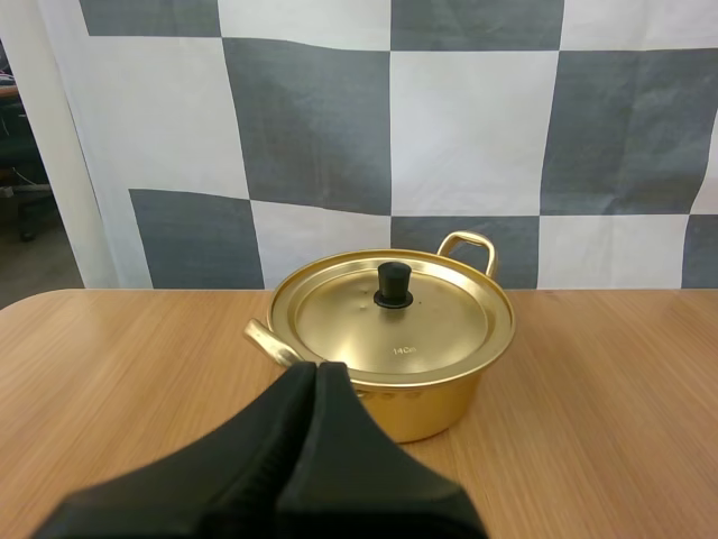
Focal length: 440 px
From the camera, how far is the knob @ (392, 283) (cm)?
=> 29.3 cm
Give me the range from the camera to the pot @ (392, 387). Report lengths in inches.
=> 9.3 in
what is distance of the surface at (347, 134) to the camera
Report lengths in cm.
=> 43.0 cm
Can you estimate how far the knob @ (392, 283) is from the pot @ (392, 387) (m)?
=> 0.078 m
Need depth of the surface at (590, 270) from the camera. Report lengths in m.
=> 0.464 m
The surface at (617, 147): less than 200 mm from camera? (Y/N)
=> N
